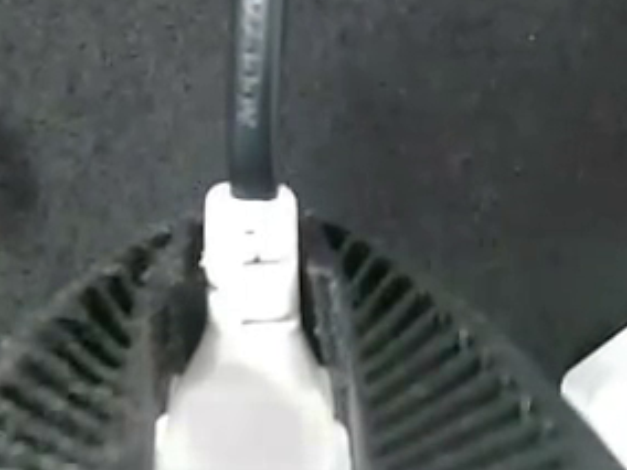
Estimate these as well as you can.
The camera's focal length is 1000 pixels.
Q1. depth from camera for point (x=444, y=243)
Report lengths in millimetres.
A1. 158mm

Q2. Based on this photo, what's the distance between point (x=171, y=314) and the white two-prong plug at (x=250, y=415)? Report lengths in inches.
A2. 0.7in

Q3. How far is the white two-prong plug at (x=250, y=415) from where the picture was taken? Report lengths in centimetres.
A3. 12.2cm

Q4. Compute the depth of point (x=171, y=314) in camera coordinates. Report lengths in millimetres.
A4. 114mm

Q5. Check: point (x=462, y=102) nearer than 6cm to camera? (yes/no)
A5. no

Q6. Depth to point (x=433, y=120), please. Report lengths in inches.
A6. 6.2in

